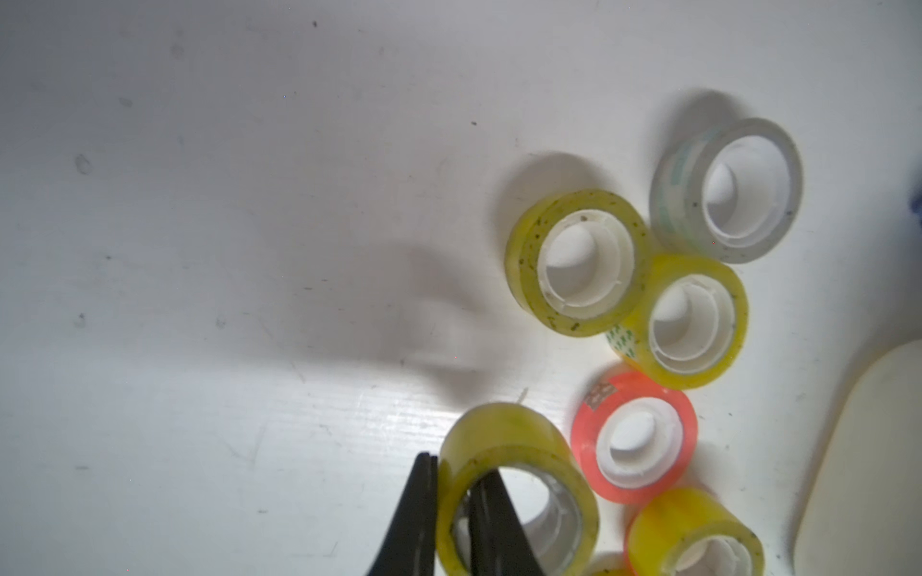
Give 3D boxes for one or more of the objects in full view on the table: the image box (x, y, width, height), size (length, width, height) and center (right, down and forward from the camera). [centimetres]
clear tape roll: [650, 118, 152, 146]; [4.8, 4.5, 1.7]; [9.8, -3.3, 12.3] cm

